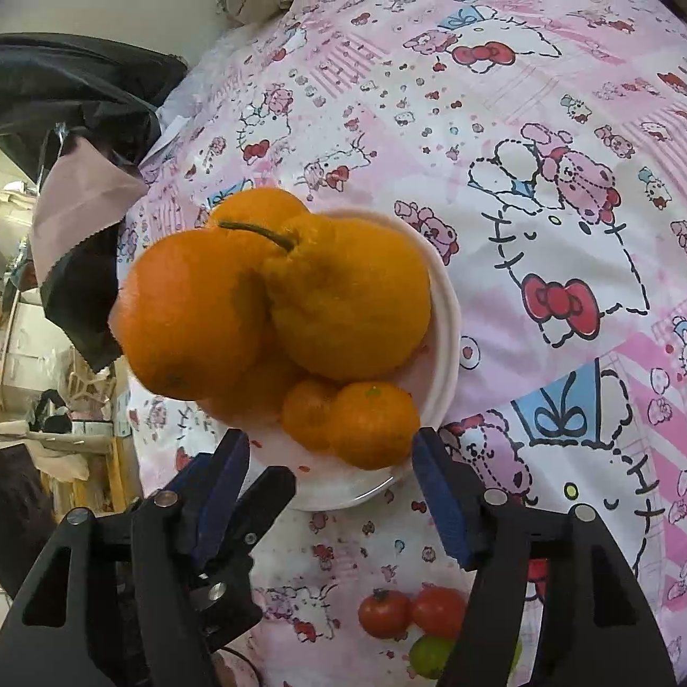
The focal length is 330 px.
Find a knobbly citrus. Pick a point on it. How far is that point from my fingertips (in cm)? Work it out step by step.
Where the fingertips would meet: pixel (332, 441), depth: about 12.9 cm
Knobbly citrus: pixel (353, 300), depth: about 13.1 cm
Forward = object depth - fingertip depth = 13.1 - 12.9 = 0.2 cm
Right of the fingertips: about 0.8 cm
Down from the fingertips: about -5.7 cm
Total distance = sqrt(forward^2 + right^2 + down^2) = sqrt(0.2^2 + 0.8^2 + (-5.7)^2) = 5.8 cm
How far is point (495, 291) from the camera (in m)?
0.158
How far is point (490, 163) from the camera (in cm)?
16.3
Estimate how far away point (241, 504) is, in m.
0.123
